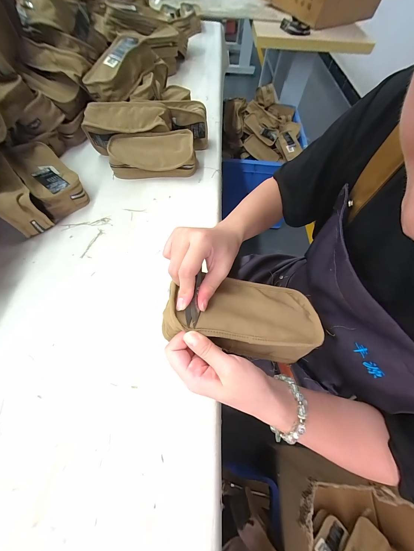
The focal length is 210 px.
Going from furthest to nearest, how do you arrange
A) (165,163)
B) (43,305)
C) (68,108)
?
1. (68,108)
2. (165,163)
3. (43,305)

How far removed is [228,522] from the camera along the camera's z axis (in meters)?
0.529

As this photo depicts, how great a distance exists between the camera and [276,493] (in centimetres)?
63.8

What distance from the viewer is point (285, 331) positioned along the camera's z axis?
0.243m

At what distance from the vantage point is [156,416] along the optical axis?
268 millimetres

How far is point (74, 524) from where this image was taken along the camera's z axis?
22.0cm

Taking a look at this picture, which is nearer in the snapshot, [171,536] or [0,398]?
[171,536]

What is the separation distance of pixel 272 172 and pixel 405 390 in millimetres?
1043

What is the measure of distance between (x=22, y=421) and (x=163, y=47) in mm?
1043

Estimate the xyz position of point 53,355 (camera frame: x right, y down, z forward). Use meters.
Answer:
(-0.219, 0.113, 0.297)

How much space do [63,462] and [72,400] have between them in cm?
6.3

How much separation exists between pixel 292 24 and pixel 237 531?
6.043 ft

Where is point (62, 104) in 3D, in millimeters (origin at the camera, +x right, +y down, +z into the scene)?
(-348, -412, 501)

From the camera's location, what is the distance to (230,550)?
506mm

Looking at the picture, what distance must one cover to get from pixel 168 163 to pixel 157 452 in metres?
0.504

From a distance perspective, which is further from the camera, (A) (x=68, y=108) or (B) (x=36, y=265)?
(A) (x=68, y=108)

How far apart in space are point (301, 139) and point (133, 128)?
94.7 cm

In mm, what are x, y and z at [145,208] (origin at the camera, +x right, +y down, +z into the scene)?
(-129, -141, 437)

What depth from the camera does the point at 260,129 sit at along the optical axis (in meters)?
1.049

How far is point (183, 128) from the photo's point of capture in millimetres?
475

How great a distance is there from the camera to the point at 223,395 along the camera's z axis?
0.625ft

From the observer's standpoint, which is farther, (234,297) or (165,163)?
(165,163)

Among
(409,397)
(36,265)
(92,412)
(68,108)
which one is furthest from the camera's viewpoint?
(68,108)
